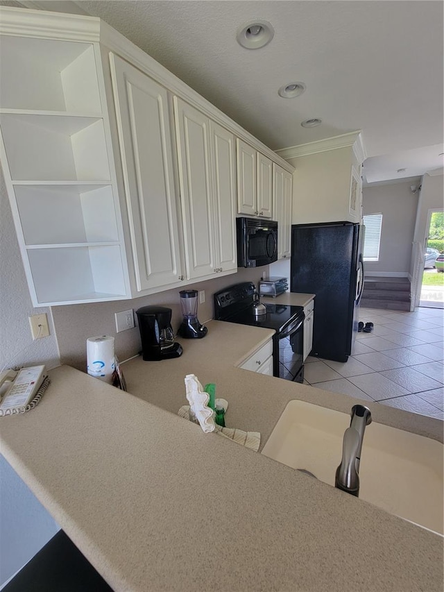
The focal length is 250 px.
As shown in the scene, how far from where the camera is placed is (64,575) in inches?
31.8

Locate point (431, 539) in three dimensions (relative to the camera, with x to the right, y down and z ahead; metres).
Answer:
(0.40, 0.47, 0.48)

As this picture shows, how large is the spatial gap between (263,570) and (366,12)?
203 cm

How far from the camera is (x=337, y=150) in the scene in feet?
8.73

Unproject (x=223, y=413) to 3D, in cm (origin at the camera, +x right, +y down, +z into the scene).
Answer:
(0, 43, 90)

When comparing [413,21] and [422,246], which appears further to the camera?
[422,246]

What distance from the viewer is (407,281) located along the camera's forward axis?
6.21m

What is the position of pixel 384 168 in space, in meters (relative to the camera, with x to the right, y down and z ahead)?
(3.10, -2.43, 4.78)

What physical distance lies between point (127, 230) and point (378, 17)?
1560 mm

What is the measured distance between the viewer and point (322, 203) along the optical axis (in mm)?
2873

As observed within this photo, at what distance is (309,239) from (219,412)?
106 inches

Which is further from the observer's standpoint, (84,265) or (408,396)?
(408,396)

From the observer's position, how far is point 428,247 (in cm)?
549

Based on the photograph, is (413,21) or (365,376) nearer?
(413,21)

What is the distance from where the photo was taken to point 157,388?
1.19 metres

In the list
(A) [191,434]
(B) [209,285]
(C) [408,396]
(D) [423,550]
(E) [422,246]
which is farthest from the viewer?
(E) [422,246]

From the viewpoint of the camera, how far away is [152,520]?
0.54 metres

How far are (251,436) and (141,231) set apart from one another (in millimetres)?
969

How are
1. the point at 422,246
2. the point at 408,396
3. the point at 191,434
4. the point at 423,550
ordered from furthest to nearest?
the point at 422,246 → the point at 408,396 → the point at 191,434 → the point at 423,550

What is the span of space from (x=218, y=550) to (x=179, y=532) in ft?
0.28

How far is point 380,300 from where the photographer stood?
587cm

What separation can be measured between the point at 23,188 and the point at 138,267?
0.55 metres

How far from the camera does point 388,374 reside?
9.87 ft
